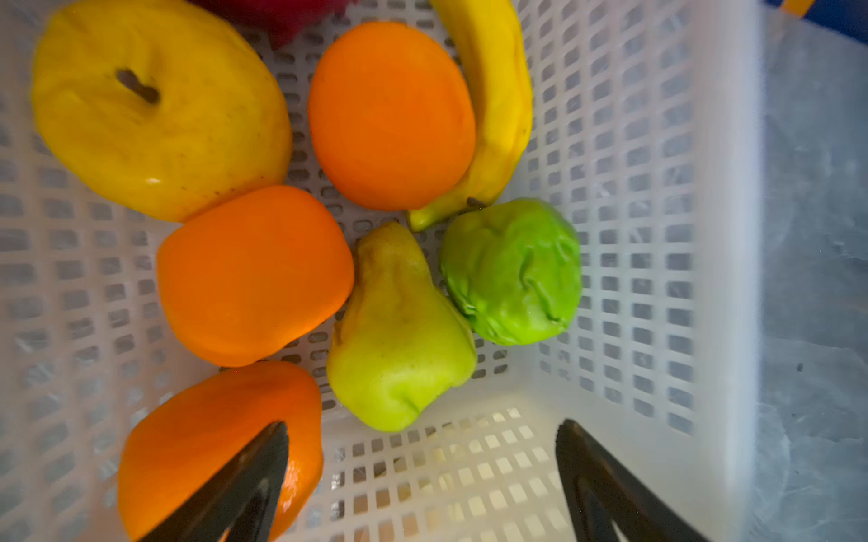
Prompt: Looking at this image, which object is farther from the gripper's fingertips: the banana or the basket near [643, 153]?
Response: the banana

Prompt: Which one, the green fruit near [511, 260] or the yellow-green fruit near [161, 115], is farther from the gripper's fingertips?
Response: the yellow-green fruit

